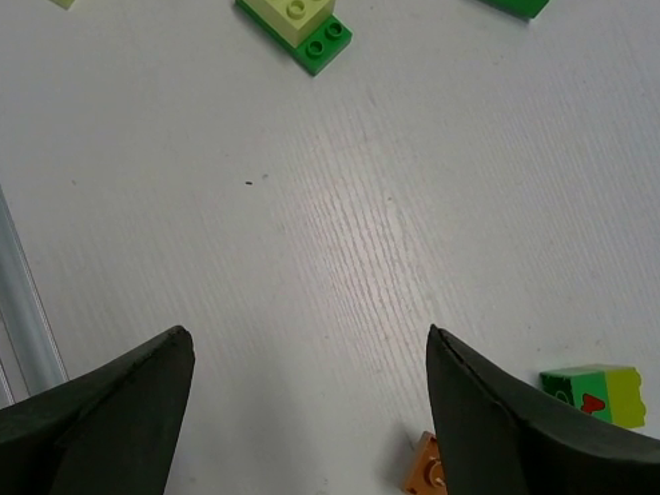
<question>From where the camera stands, is the surface at (469,452) or the surface at (390,207) closer?</question>
<answer>The surface at (469,452).</answer>
<question>Depth check: which is nearer the camera, the surface at (552,134) or the surface at (134,462)?</question>
<answer>The surface at (134,462).</answer>
<question>How far off is the surface at (390,207) from the surface at (305,411)? A rough figure will do.</question>
<answer>0.12 metres.</answer>
<question>What is the Euclidean distance between the surface at (469,452) and the surface at (134,462)? A rough figure will do.</question>
<answer>0.07 metres.</answer>
<question>Depth reading at the surface at (305,411)? A rough figure will do.</question>
<answer>0.28 metres.</answer>
